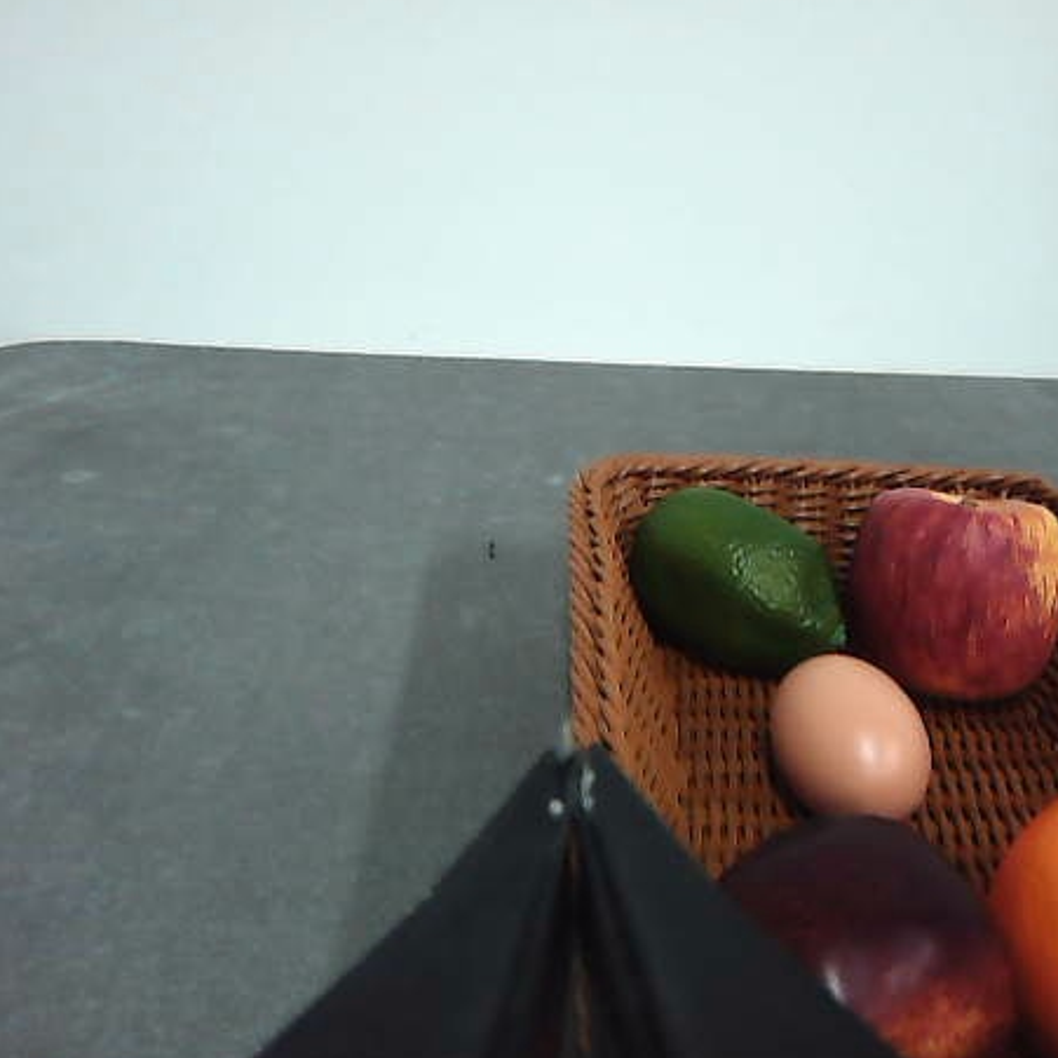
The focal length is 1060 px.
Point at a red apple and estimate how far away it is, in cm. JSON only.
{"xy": [958, 587], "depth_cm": 34.3}
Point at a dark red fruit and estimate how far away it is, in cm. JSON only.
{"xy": [871, 930], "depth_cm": 20.9}
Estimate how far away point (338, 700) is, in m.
0.381
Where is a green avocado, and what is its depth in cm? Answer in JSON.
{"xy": [735, 578], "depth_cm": 36.3}
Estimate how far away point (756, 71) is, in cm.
66.6
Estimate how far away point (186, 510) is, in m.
0.509
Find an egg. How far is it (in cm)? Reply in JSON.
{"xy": [852, 733], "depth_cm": 29.8}
